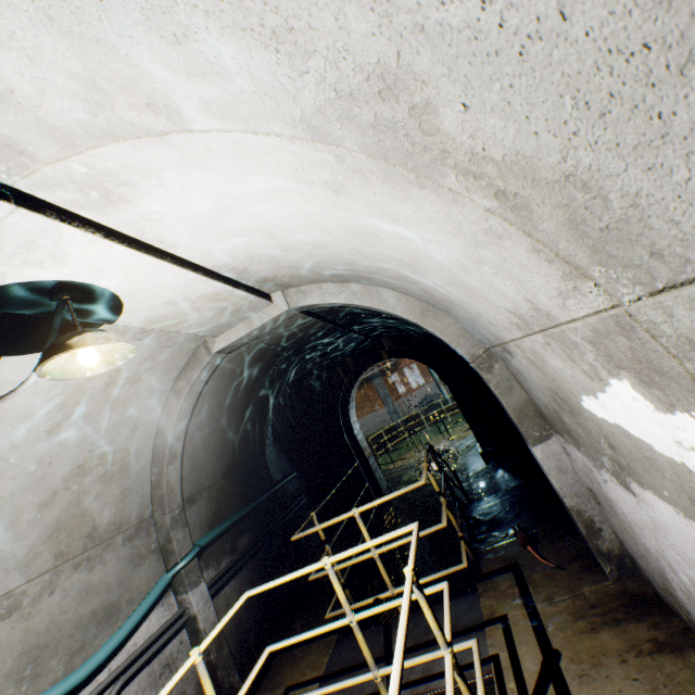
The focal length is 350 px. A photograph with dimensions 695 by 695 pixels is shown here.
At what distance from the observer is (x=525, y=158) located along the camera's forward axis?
2.36 feet

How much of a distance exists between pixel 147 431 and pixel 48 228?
3.04 m

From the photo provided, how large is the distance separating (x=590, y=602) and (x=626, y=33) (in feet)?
12.9

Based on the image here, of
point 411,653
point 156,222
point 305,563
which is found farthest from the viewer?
point 305,563

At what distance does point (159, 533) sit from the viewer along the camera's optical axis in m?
4.18

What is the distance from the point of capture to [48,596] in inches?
119

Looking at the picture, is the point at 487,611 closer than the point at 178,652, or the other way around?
the point at 487,611

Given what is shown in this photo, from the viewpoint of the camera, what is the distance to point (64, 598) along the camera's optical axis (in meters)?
3.13

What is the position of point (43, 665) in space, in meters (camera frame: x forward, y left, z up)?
(2.84, 2.48, -2.60)

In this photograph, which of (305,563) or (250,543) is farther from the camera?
(305,563)

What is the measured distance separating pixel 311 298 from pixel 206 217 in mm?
1807

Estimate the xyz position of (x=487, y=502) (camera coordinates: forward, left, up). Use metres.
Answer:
(5.65, -2.27, -2.52)

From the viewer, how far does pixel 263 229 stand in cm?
229

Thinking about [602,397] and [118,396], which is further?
[118,396]

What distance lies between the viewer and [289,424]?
31.6ft

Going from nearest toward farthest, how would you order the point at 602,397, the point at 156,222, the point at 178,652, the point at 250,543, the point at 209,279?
the point at 602,397 < the point at 156,222 < the point at 209,279 < the point at 178,652 < the point at 250,543

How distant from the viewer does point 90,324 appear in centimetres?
276

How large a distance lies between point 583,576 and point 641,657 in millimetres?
928

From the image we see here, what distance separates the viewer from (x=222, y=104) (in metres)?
1.11

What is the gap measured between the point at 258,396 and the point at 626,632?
221 inches

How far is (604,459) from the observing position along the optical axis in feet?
6.92

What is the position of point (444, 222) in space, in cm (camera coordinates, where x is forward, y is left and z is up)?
(130, -36, 47)

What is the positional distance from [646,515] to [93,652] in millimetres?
4563
